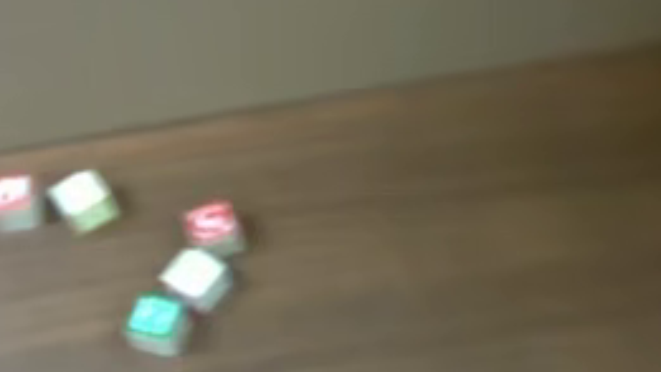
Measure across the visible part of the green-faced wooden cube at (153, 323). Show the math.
Actual span ≈ 4.1 cm
Edge pixels: (131, 316), (188, 335)
Span in the image = sqrt((188 - 131)^2 + (335 - 316)^2) = 60 px
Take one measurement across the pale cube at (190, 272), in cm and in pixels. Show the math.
Actual span ≈ 4.5 cm
Edge pixels: (172, 259), (224, 296)
Span in the image = sqrt((224 - 172)^2 + (296 - 259)^2) = 64 px
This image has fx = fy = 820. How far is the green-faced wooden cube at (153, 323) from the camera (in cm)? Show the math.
Depth = focal length * actual span / span in the image = 820 * 4.1 / 60 = 56.0 cm
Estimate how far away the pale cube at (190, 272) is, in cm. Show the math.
Depth = focal length * actual span / span in the image = 820 * 4.5 / 64 = 57.7 cm
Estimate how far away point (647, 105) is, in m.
0.714
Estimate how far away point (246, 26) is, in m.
0.620
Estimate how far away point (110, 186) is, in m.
0.652
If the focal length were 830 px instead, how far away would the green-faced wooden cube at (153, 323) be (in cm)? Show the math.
Depth = focal length * actual span / span in the image = 830 * 4.1 / 60 = 56.7 cm
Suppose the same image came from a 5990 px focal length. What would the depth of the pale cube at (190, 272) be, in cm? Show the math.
Depth = focal length * actual span / span in the image = 5990 * 4.5 / 64 = 421.2 cm
